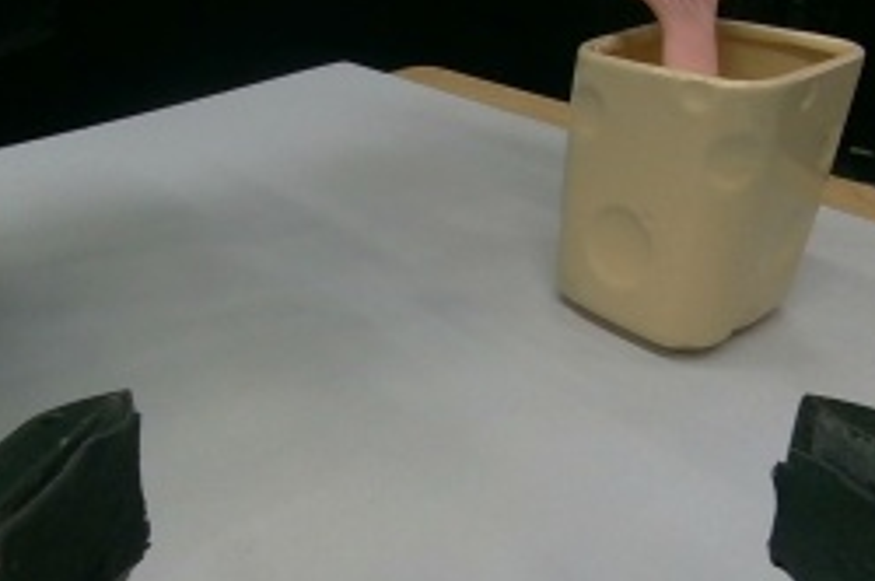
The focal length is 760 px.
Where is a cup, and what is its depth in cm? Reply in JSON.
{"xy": [705, 183], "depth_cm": 26.1}
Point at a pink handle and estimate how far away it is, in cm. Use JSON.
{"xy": [687, 29], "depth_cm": 29.1}
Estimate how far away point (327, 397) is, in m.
0.30
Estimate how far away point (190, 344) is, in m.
0.34
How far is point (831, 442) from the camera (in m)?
0.08
